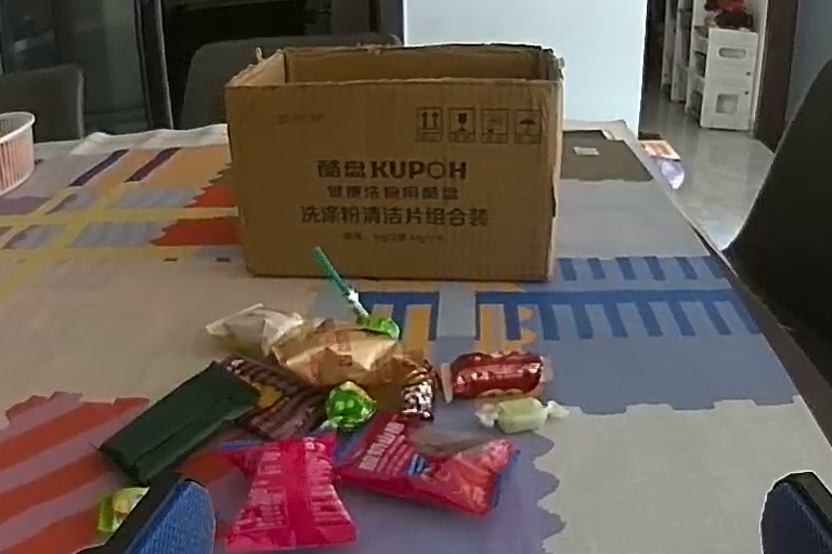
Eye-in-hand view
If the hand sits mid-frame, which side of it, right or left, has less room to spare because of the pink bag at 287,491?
left

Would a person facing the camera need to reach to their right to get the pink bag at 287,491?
yes

